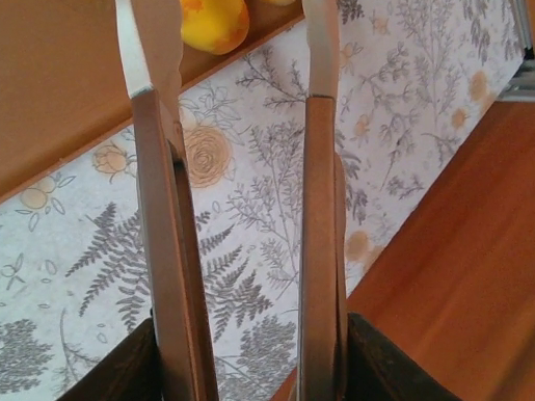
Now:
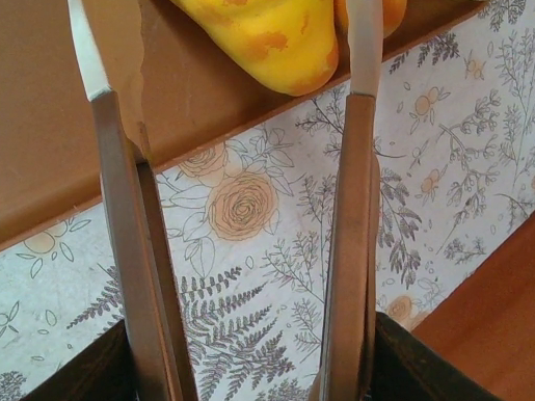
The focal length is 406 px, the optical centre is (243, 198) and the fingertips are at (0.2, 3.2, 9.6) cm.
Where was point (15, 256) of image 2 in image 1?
[14, 212]
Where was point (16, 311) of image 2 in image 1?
[20, 262]
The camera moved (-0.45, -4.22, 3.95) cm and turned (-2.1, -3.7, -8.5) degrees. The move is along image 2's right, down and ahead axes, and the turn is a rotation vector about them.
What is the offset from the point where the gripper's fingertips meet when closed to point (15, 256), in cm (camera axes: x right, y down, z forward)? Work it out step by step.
Same point in image 1: (14, 212)
Lens distortion: small
Corrected for the turn = (14, 212) rotated by (2.1, 3.7, 8.5) degrees = (49, 166)
Disparity in y = 166 − 256 = -90 px
Pixels from centre = 166 − 198 = -32 px
Depth = (focal length × move down − pixels from centre × move ahead) / disparity = (406 × (-4.22) − (-32) × 3.95) / (-90) = (-1713.32 − (-126.4)) / (-90) = -1586.92 / (-90) = 17.6 cm
Right of the camera = (x − centre x) × depth / focal length = (15 − 243) × 17.6 / 406 = -9.9 cm
Down from the camera = (y − centre y) × depth / focal length = (256 − 198) × 17.6 / 406 = 2.5 cm
Offset = (right, down, depth) − fingertips = (-9.9, 2.5, 17.6) − (0.2, 3.2, 9.6) = (-10.1, -0.7, 8.0) cm
If I closed now, would that point be between the fingertips? no
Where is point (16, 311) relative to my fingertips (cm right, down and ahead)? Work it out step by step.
Same point in image 1: (20, 262)
Lens distortion: small
Corrected for the turn = (20, 262) rotated by (2.1, 3.7, 8.5) degrees = (48, 215)
Disparity in y = 215 − 311 = -96 px
Pixels from centre = 215 − 198 = 17 px
Depth = (focal length × move down − pixels from centre × move ahead) / disparity = (406 × (-4.22) − 17 × 3.95) / (-96) = (-1713.32 − 67.15) / (-96) = -1780.47 / (-96) = 18.5 cm
Right of the camera ≈ -10.5 cm
Down from the camera ≈ 5.2 cm
Offset = (right, down, depth) − fingertips = (-10.5, 5.2, 18.5) − (0.2, 3.2, 9.6) = (-10.7, 2.0, 8.9) cm
If I closed now, would that point be between the fingertips? no
